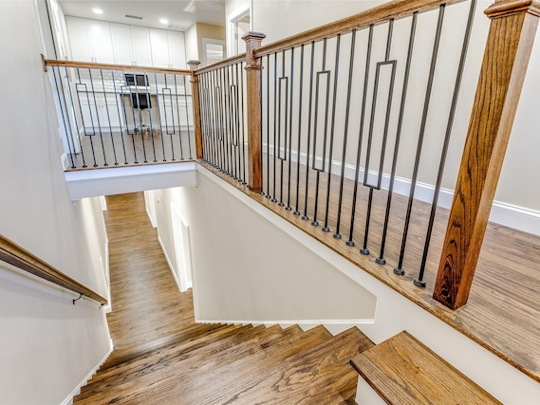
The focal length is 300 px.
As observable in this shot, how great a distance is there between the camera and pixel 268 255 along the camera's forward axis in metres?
2.19

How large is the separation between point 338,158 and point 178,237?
139 inches

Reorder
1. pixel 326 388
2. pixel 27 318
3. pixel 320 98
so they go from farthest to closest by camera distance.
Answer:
pixel 320 98
pixel 27 318
pixel 326 388

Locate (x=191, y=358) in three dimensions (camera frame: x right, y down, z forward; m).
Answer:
(-0.49, 0.97, 1.87)

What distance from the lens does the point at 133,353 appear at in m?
3.28

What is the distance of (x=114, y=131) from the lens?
6787mm

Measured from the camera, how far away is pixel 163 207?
6194 millimetres

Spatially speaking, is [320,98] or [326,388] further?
[320,98]

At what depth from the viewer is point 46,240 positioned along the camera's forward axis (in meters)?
1.92

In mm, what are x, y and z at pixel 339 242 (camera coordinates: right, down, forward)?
(338, 194, 1426)

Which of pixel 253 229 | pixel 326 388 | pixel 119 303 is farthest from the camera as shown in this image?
pixel 119 303

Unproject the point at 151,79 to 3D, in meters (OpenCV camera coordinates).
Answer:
(-2.80, -2.92, 7.11)

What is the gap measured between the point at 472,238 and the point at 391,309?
18.1 inches

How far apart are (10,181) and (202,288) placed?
3131mm

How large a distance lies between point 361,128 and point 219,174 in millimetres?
1821

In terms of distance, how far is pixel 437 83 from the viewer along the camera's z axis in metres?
1.91

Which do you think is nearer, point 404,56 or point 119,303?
point 404,56

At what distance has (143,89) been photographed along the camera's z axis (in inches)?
271

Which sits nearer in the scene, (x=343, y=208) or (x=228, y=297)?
(x=343, y=208)

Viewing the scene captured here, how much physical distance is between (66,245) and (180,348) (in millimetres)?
1261

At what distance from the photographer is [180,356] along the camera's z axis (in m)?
1.93

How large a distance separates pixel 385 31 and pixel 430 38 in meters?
0.36

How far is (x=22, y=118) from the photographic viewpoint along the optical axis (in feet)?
6.07
